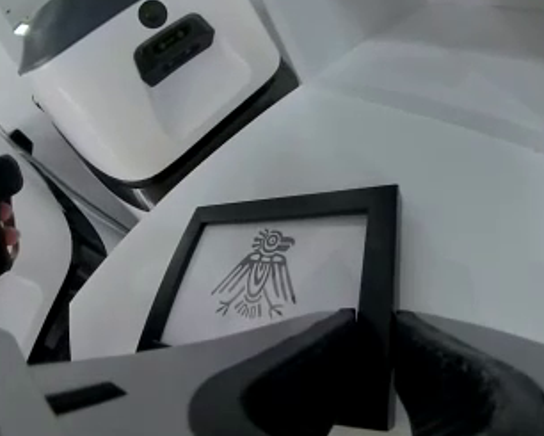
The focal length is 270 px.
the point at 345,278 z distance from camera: 132 mm
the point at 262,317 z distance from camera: 149 mm
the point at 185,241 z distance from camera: 200 mm
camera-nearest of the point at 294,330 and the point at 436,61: the point at 294,330
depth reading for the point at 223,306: 165 mm
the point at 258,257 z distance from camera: 165 mm
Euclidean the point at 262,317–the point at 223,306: 28 mm
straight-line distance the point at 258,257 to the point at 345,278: 55 mm
